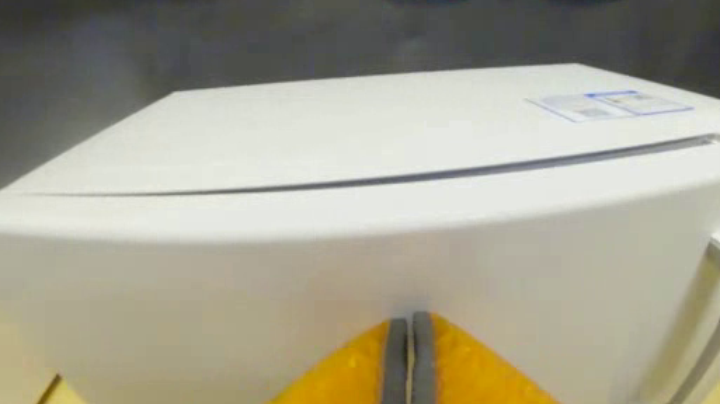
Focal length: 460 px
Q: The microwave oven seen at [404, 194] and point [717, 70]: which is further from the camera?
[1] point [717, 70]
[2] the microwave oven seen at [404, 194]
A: [1]
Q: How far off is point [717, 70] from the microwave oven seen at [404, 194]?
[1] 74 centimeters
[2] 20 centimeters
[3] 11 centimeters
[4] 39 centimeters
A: [1]
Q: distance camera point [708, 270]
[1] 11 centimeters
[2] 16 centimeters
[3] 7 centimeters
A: [2]
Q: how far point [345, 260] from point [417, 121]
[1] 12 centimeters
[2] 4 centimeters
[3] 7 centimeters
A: [1]
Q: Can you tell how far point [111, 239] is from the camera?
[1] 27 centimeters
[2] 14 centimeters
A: [2]
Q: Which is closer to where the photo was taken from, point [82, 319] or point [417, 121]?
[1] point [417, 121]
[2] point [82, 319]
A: [2]
